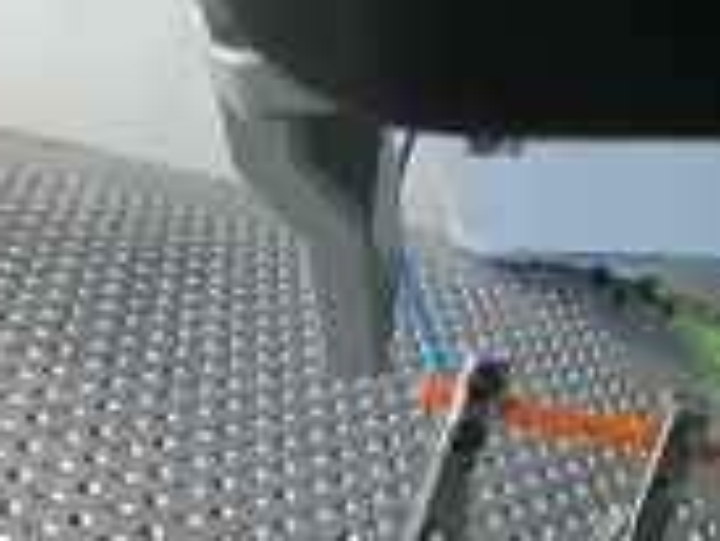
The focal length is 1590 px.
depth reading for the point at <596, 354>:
73.6 cm
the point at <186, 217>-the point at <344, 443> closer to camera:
the point at <344, 443>
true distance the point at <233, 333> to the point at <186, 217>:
13.7 cm
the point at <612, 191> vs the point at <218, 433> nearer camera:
the point at <218, 433>
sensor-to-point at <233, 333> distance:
64.1 cm
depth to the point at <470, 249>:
83.7 cm
